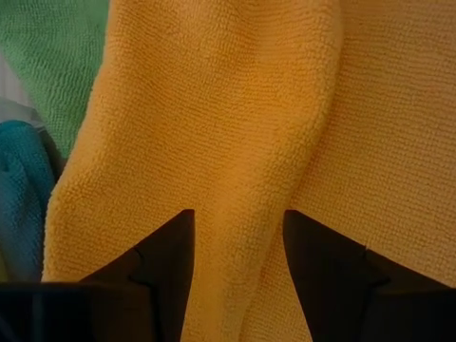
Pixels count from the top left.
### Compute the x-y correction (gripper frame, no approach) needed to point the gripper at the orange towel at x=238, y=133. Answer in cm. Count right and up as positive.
(-0.2, 3.0)

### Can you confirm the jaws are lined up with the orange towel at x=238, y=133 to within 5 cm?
Yep

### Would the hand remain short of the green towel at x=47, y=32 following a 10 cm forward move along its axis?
Nope

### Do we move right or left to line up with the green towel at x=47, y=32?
left

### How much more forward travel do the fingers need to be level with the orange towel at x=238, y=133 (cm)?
1.9

